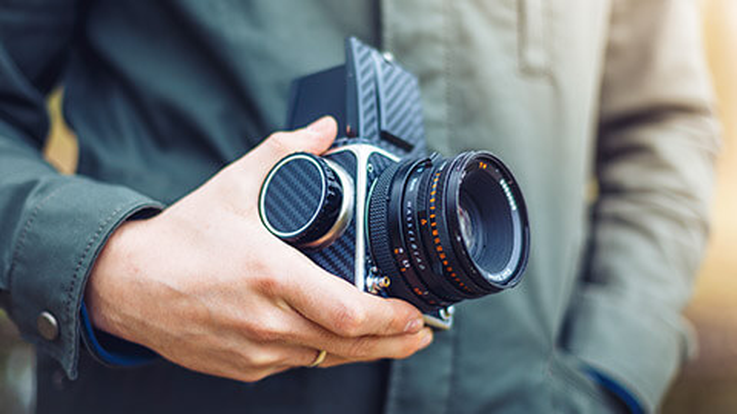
| 3D distance between the medium format camera seen at (395, 195) and the camera dial seen at (306, 201) | 4.6 cm |
| the lens barrel width | 8.0 cm |
| required jaw opening for the camera dial | 4.6 cm |
